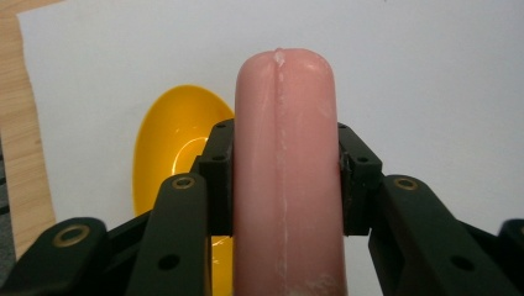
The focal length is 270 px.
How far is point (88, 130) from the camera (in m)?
0.213
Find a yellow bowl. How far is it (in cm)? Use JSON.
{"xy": [188, 110], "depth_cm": 18.0}
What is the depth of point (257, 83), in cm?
8.6
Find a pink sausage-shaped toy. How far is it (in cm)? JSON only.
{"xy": [288, 249], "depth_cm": 7.4}
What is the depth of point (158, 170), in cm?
17.2
